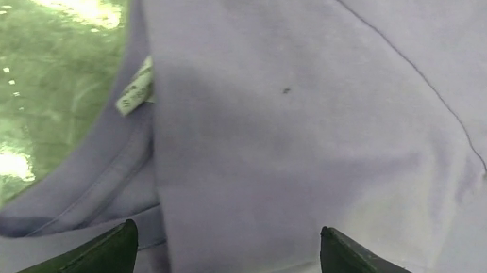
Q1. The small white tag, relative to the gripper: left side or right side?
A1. To center on the small white tag, the arm must translate left.

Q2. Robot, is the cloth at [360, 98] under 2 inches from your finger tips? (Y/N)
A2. N

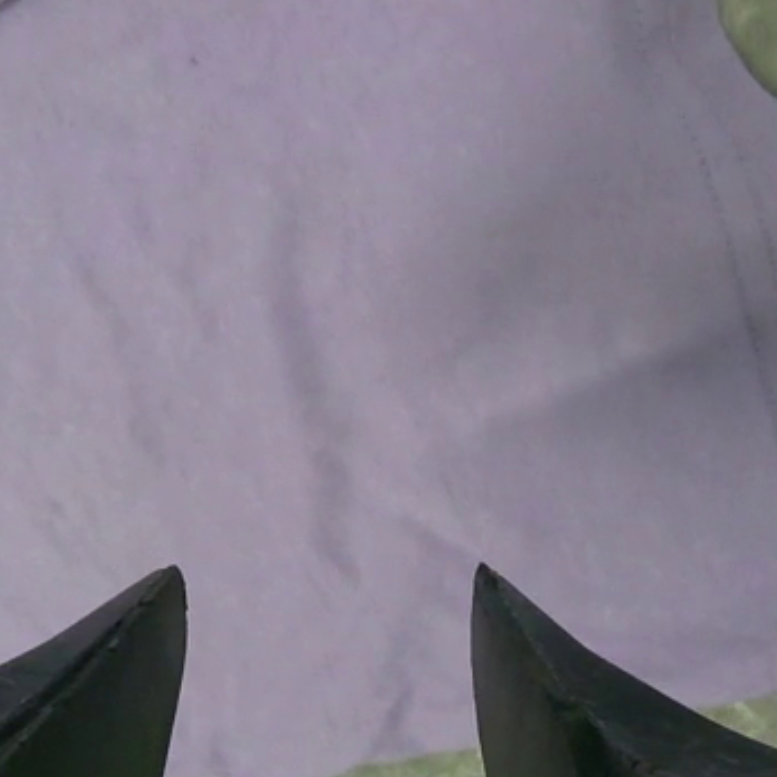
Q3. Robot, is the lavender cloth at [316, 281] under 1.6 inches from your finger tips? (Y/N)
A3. N

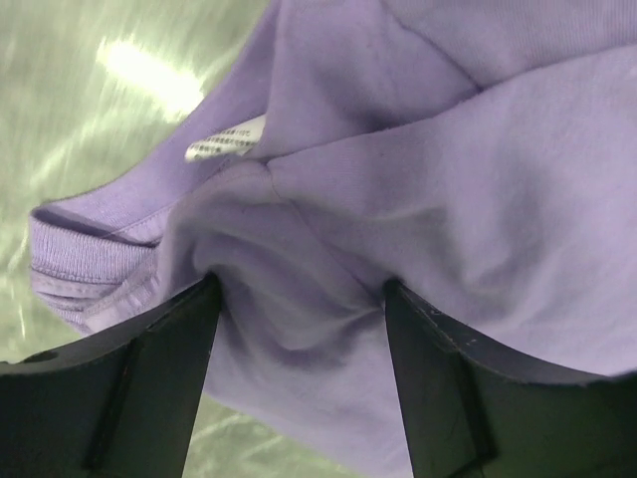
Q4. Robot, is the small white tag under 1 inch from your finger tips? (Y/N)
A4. N

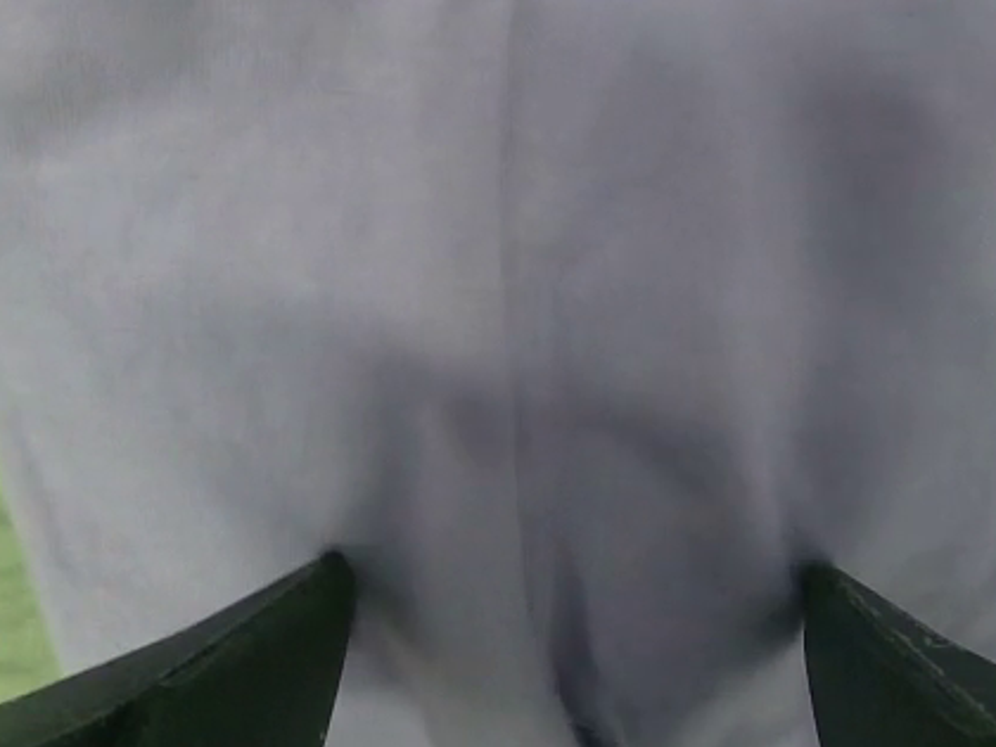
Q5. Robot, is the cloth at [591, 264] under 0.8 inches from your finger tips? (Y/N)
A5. N

